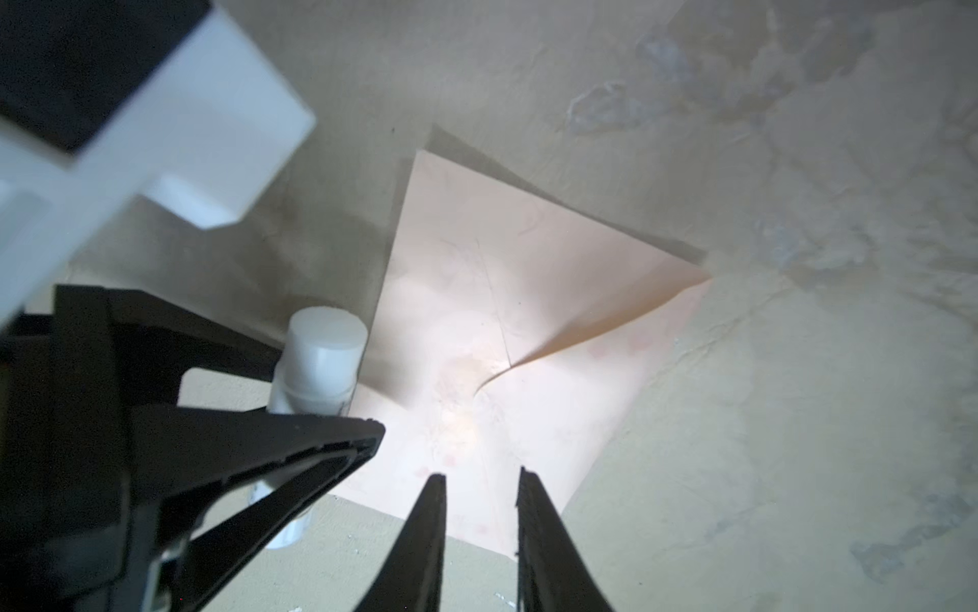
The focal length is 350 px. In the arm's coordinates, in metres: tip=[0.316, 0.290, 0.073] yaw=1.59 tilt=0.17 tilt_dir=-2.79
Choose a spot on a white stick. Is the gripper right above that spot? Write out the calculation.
White stick: pixel (324, 352)
Spot straight below the gripper: (487, 386)
Offset right in the picture: about -0.048 m
Offset up in the picture: about 0.032 m
Picture right, in the arm's axes = (cos(yaw), sin(yaw)) = (cos(1.59), sin(1.59)) = (-0.019, 1.000)
Picture up, in the arm's axes = (-sin(yaw), cos(yaw)) = (-1.000, -0.019)
Move = offset right * picture right + offset up * picture up = -0.048 * (-0.019, 1.000) + 0.032 * (-1.000, -0.019) = (-0.031, -0.049) m
Target = tip + move = (0.316, 0.290) + (-0.031, -0.049) = (0.285, 0.241) m
Length of the move = sqrt((-0.031)^2 + (-0.049)^2) = 0.058 m
Lined up (within 0.02 m)? 0.058 >= 0.02, so no
